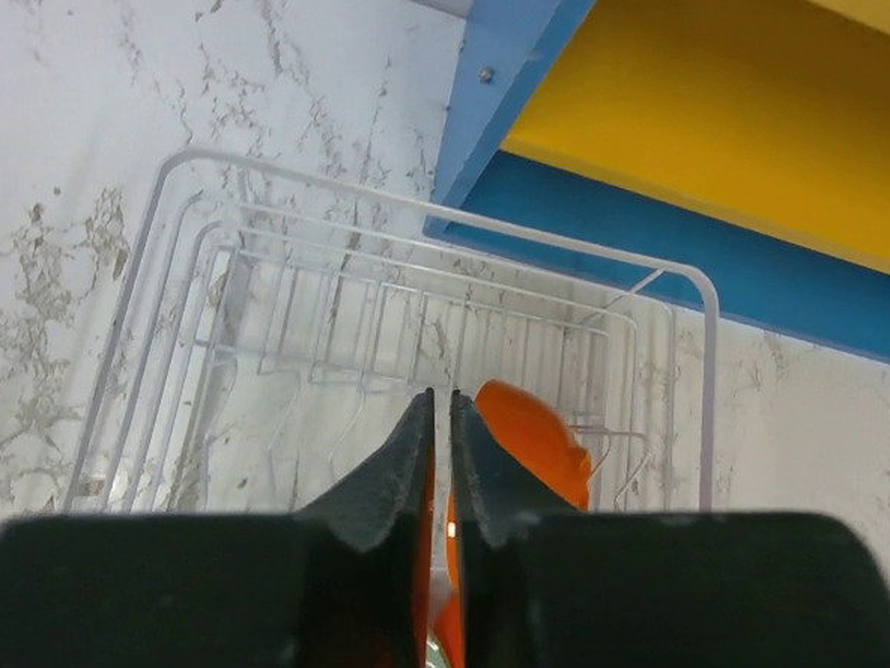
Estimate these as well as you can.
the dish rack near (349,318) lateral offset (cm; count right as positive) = -6.5
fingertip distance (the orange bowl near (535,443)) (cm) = 15.1
